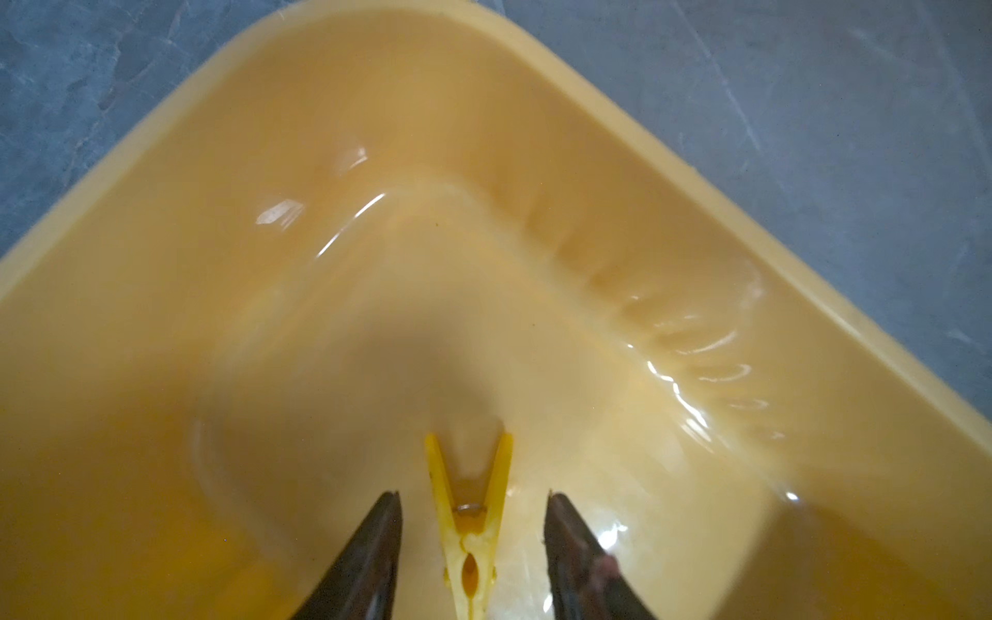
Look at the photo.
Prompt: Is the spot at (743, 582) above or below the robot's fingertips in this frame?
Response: Below

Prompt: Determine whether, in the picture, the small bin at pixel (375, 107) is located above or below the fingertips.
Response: Above

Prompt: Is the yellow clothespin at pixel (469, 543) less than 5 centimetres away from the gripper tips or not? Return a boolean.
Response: True

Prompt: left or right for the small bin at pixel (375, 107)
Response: Left

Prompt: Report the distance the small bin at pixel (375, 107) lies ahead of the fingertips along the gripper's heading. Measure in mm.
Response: Approx. 52 millimetres

